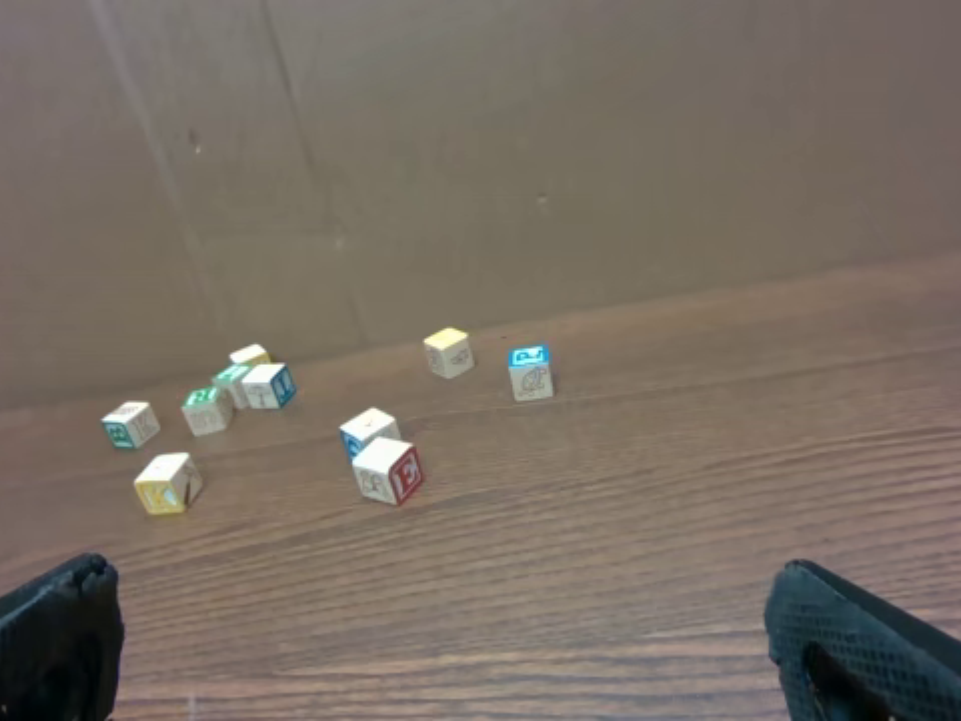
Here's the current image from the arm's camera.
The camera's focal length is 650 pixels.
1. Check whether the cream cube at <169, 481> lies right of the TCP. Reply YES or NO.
NO.
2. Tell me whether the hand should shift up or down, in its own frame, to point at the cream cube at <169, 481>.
Down.
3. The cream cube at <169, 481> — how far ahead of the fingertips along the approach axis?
About 30.2 centimeters.
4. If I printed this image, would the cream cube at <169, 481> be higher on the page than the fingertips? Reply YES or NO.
YES.
